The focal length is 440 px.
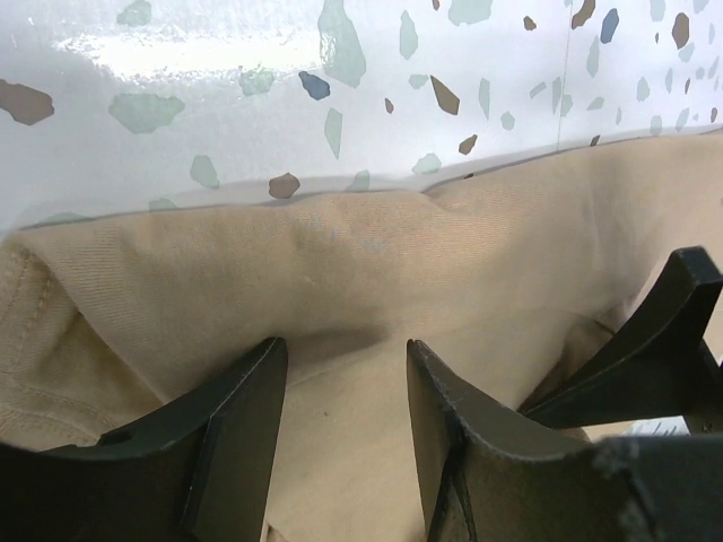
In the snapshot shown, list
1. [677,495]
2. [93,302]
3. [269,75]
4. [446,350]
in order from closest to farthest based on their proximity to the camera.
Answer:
[677,495], [93,302], [269,75], [446,350]

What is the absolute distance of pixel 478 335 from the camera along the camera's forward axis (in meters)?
0.198

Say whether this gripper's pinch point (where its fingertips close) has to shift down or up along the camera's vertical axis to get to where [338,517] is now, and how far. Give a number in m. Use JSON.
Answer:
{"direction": "down", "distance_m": 0.077}

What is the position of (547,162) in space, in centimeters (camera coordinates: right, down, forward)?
(7.9, -5.0, 19.3)

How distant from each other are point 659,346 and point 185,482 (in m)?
0.189

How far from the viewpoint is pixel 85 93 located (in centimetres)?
10.2

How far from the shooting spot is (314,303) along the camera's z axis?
0.138 metres

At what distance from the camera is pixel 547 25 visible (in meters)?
0.180

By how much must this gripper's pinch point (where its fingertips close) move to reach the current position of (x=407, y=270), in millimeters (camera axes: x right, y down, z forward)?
(21, -26, 4)

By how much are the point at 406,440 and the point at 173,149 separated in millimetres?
147

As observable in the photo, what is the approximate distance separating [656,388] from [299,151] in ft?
0.627

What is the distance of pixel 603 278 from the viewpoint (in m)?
0.233

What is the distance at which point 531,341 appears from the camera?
0.219 metres

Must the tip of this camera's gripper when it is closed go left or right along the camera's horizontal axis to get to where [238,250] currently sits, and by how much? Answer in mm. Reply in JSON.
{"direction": "left", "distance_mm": 27}

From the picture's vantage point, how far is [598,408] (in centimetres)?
21.6

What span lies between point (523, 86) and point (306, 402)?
154 mm

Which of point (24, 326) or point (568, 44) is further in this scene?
point (568, 44)

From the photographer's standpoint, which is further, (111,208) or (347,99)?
(347,99)

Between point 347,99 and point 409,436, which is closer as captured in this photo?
point 347,99

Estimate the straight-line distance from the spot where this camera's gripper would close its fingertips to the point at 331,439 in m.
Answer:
0.043

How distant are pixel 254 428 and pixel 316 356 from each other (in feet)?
0.164

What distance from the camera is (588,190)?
0.687 feet

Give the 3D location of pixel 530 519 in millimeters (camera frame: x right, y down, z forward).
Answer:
(18, 28, 49)

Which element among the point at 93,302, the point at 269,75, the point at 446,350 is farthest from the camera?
the point at 446,350

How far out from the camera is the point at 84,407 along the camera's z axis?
0.118 meters

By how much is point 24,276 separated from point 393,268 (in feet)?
0.328

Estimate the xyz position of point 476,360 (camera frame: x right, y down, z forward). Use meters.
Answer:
(0.049, 0.039, 0.201)
